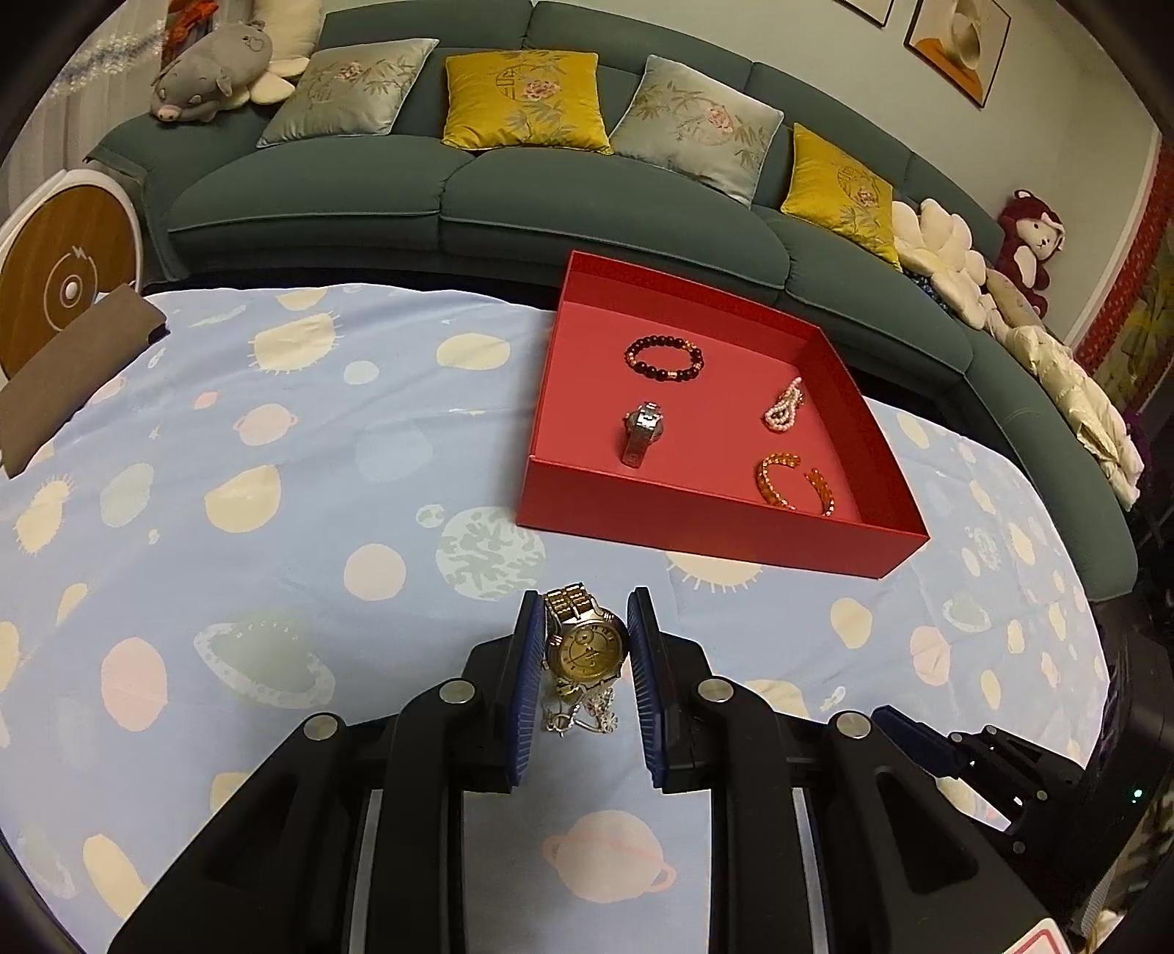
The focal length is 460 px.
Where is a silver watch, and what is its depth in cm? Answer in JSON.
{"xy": [643, 434], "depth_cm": 25.7}
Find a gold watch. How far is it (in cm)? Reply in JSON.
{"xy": [588, 650], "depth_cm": 11.5}
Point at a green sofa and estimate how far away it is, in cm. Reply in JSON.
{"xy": [456, 206], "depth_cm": 68.6}
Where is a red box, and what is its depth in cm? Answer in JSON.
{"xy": [705, 525], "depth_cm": 21.5}
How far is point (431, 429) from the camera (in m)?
0.247
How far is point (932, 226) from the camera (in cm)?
103.7
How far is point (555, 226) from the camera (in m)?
0.718
